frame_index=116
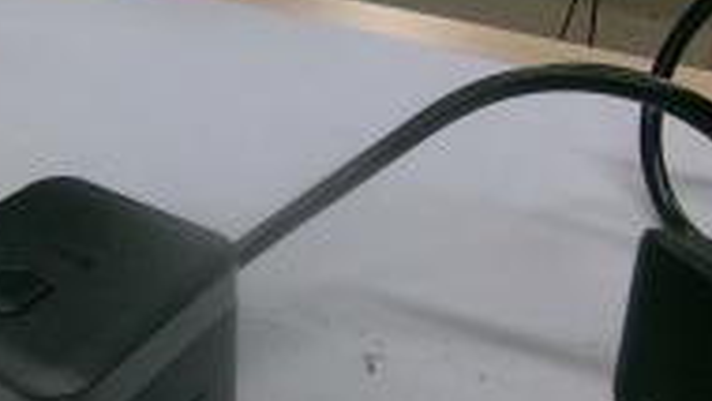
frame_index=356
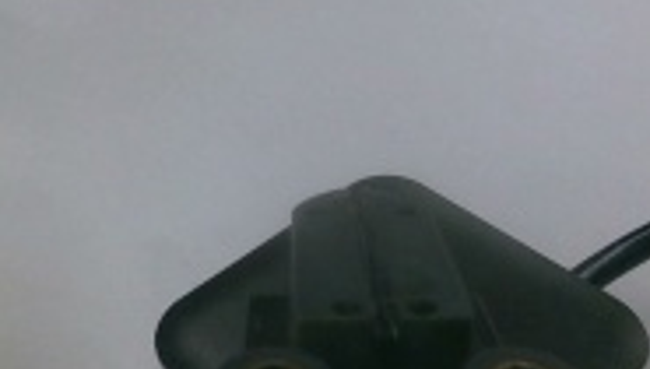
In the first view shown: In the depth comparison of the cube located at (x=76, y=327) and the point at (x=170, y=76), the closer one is the cube located at (x=76, y=327).
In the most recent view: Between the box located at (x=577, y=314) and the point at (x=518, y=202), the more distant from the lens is the point at (x=518, y=202).
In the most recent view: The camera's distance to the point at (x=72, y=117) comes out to twenty-seven centimetres.
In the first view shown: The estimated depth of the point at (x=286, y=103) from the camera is thirty-six centimetres.
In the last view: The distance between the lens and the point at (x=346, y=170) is twenty-four centimetres.
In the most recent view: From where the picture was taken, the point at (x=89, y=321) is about nineteen centimetres away.
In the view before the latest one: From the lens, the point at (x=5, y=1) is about forty-six centimetres away.
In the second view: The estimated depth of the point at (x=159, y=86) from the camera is twenty-eight centimetres.
